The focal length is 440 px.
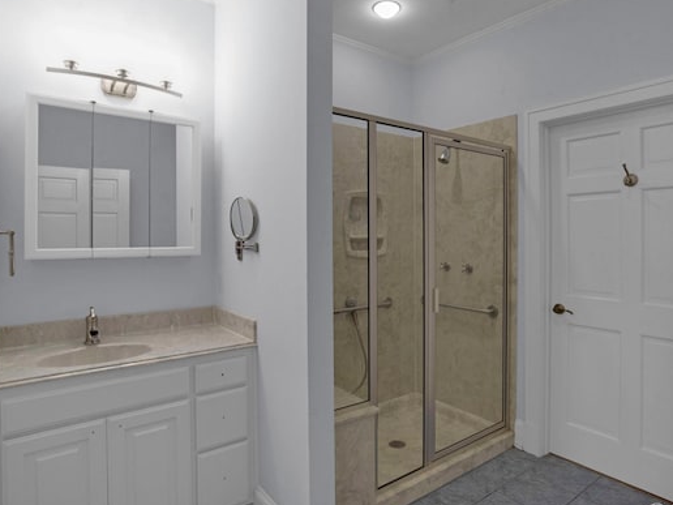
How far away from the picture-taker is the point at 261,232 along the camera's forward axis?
2042mm

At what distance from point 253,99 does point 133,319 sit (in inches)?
49.9

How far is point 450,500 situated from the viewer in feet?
7.27

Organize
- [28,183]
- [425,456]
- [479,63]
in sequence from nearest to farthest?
[28,183], [425,456], [479,63]

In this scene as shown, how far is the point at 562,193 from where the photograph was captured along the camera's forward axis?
2570 mm

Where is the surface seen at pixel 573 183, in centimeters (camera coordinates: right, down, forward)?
(140, -41, 252)

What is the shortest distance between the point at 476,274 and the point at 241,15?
1959 millimetres

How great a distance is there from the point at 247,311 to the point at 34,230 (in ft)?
3.27

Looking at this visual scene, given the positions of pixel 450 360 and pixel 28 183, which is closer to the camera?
pixel 28 183

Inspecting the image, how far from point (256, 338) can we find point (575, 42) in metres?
2.38

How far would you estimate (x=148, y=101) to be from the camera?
2325mm

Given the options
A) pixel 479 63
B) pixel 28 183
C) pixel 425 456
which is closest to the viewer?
pixel 28 183

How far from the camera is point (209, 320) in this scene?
2518 millimetres

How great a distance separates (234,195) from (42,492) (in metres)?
1.44

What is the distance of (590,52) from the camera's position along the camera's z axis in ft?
7.68

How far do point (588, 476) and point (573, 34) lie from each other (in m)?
2.49

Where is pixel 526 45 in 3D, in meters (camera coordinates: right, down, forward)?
(1.18, -1.29, 2.64)

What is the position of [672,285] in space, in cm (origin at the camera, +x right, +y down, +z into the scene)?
(171, 17, 214)

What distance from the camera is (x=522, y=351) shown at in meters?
2.71

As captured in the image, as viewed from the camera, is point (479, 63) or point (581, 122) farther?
point (479, 63)

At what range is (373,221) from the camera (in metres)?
2.16

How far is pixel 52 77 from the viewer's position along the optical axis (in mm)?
2101
